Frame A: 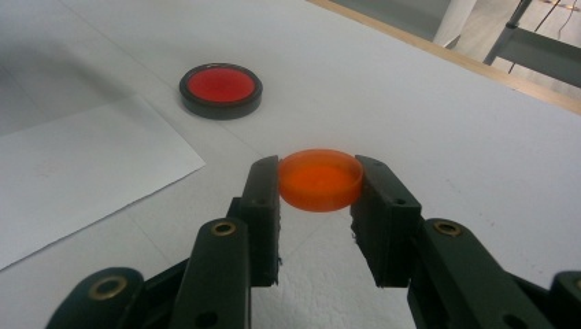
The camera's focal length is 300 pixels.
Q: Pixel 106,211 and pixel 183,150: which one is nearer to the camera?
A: Pixel 106,211.
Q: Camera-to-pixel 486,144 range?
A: 25.8 centimetres.
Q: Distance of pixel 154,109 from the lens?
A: 23.7 centimetres.
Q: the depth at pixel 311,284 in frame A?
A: 15.4 centimetres.
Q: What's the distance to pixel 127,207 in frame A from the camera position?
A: 17.2 centimetres.
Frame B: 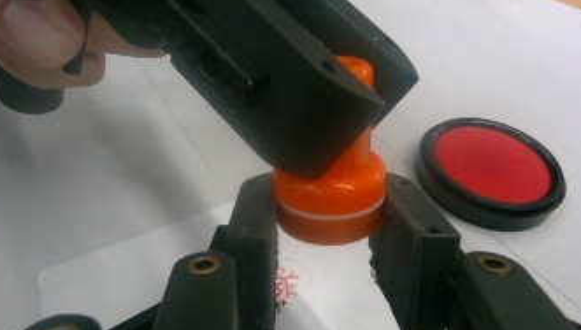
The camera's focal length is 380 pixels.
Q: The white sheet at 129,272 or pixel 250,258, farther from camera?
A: The white sheet at 129,272.
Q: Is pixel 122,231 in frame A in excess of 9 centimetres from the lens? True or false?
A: True.
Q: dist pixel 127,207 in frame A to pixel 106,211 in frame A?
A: 1.1 centimetres.
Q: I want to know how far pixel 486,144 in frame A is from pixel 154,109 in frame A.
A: 28.2 centimetres.
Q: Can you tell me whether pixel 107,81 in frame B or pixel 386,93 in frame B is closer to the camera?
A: Pixel 386,93 in frame B.
